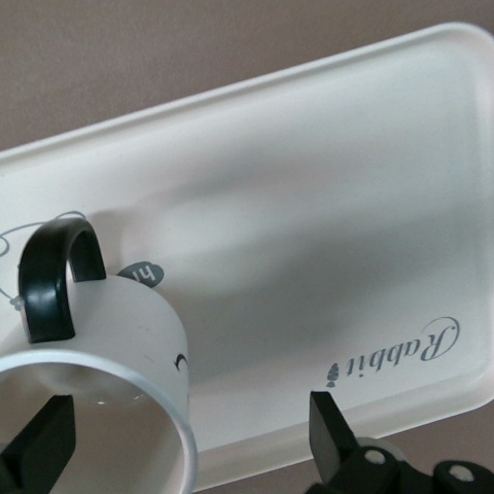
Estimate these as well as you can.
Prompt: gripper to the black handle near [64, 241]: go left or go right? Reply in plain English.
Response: In this image, the black handle near [64, 241] sits on the gripper's left.

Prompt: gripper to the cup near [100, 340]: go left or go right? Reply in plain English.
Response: In this image, the cup near [100, 340] sits on the gripper's left.

